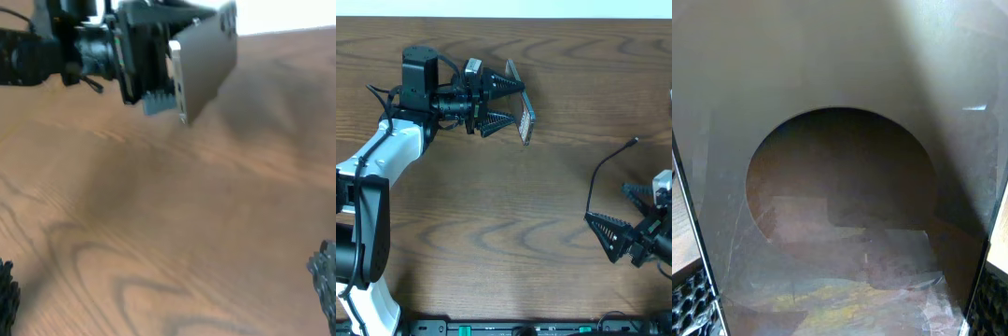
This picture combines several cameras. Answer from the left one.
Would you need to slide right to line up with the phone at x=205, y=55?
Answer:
Yes
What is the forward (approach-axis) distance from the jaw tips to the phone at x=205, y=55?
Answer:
Approx. 219 mm
